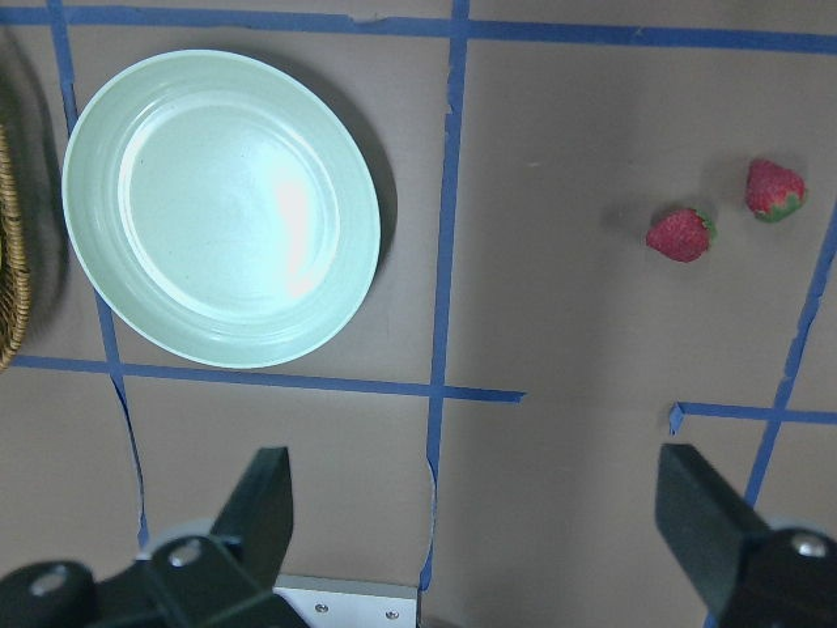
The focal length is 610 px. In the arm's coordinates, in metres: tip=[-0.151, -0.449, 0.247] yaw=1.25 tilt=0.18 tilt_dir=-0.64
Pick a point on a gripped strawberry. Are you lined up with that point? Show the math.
Gripped strawberry: pixel (682, 236)
Spot straight below the gripper: (475, 231)
Offset right in the picture ≈ 0.118 m
Offset up in the picture ≈ 0.004 m
Picture right, in the arm's axes = (cos(yaw), sin(yaw)) = (cos(1.25), sin(1.25)) = (0.315, 0.949)
Picture up, in the arm's axes = (-sin(yaw), cos(yaw)) = (-0.949, 0.315)
Move = offset right * picture right + offset up * picture up = 0.118 * (0.315, 0.949) + 0.004 * (-0.949, 0.315) = (0.033, 0.113) m
Target = tip + move = (-0.151, -0.449) + (0.033, 0.113) = (-0.118, -0.336) m
Distance to move = sqrt(0.033^2 + 0.113^2) = 0.118 m
Lined up (within 0.02 m)? 0.118 >= 0.02, so no
